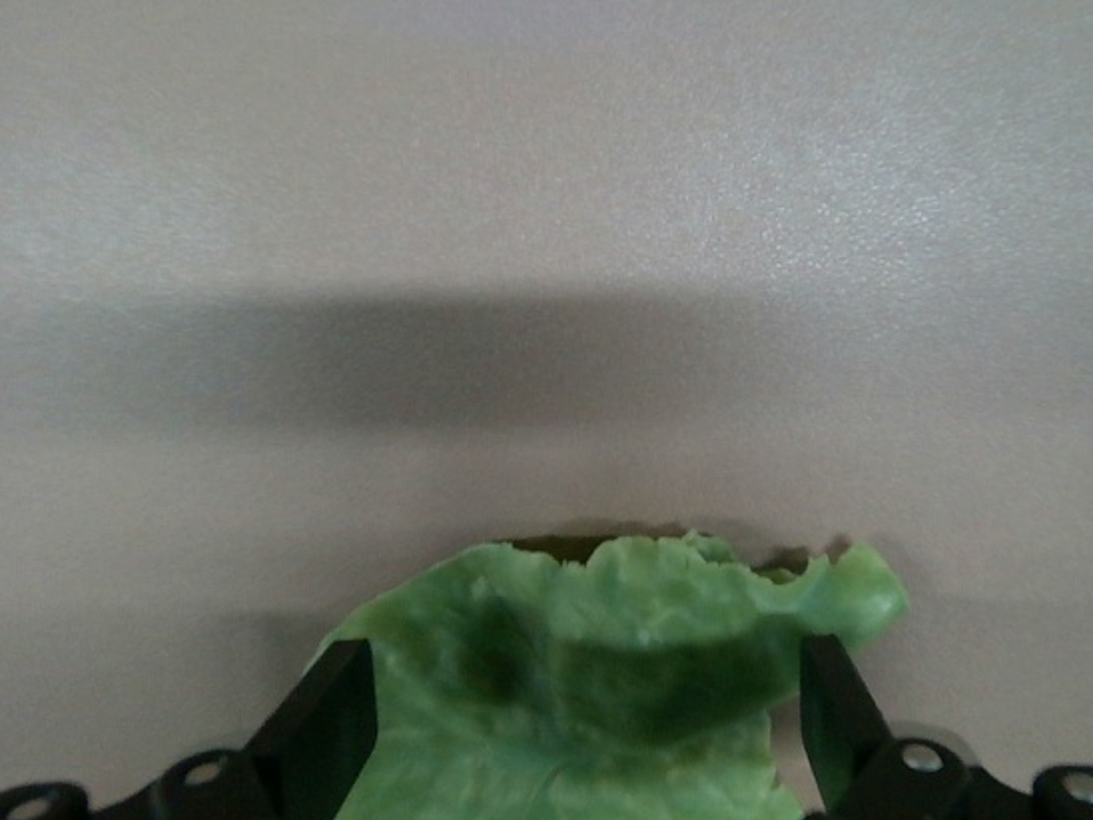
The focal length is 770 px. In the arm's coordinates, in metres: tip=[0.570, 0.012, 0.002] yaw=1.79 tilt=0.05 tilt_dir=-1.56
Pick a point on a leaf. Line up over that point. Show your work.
Leaf: at (595, 689)
Where the gripper would land: (588, 653)
Error right in the picture ≈ 0.003 m
Error up in the picture ≈ 0.003 m
Picture right, in the arm's axes = (cos(yaw), sin(yaw)) = (cos(1.79), sin(1.79)) = (-0.217, 0.976)
Picture up, in the arm's axes = (-sin(yaw), cos(yaw)) = (-0.976, -0.217)
Move = error right × picture right + error up × picture up = 0.003 × (-0.217, 0.976) + 0.003 × (-0.976, -0.217) = (-0.004, 0.002) m
Target = tip + move = (0.570, 0.012) + (-0.004, 0.002) = (0.566, 0.014) m
Length of the move = √((-0.004)² + 0.002²) = 0.004 m
Lined up already (within 0.02 m)? 0.004 < 0.02, so yes
